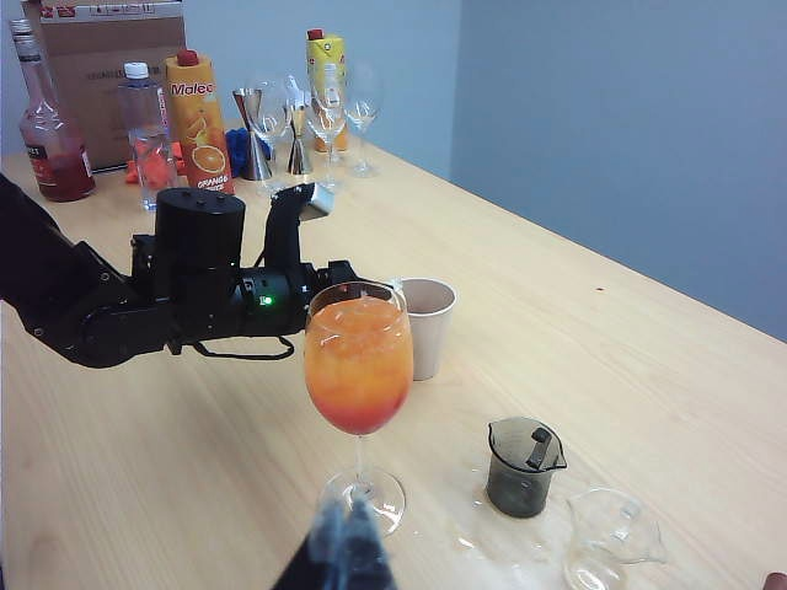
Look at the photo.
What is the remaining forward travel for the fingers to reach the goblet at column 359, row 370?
Approx. 21.7 cm.

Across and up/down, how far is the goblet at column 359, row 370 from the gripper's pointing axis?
Left 2.2 cm, down 14.8 cm.

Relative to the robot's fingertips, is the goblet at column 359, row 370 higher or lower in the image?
Higher.

